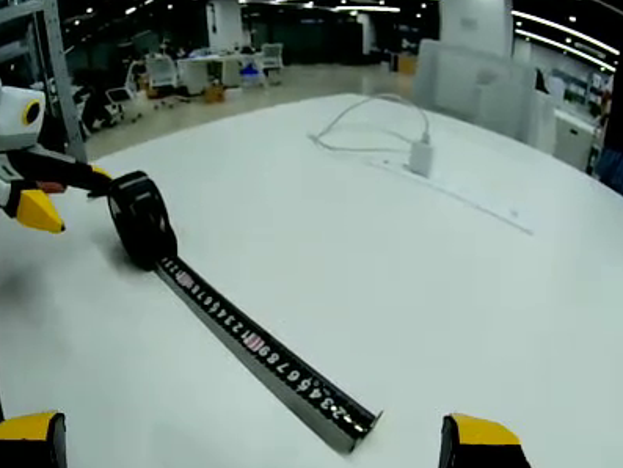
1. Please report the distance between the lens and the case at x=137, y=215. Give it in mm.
275 mm
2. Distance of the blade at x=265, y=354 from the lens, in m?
0.216 m
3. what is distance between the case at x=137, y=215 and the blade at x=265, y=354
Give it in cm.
17.3 cm
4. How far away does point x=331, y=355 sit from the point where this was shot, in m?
0.231 m
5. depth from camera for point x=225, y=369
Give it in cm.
21.3 cm
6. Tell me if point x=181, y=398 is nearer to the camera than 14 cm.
no
